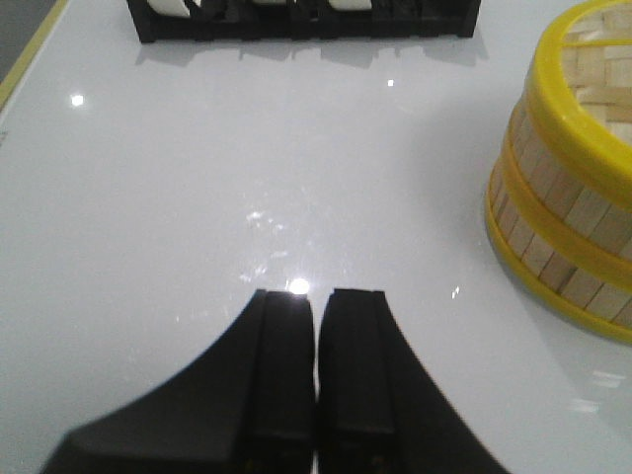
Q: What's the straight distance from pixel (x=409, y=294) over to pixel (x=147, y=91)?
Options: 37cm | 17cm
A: 37cm
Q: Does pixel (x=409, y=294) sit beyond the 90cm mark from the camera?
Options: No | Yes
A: No
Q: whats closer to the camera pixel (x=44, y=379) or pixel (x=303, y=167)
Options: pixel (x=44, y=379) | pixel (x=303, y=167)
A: pixel (x=44, y=379)
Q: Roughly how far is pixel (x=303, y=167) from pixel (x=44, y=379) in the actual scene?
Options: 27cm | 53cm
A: 27cm
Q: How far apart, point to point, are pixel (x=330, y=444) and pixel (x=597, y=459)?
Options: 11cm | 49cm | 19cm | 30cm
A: 30cm
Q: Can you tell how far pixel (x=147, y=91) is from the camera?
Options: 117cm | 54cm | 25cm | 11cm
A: 54cm
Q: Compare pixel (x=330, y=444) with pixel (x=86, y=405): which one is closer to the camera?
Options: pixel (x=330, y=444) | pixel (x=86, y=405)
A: pixel (x=330, y=444)
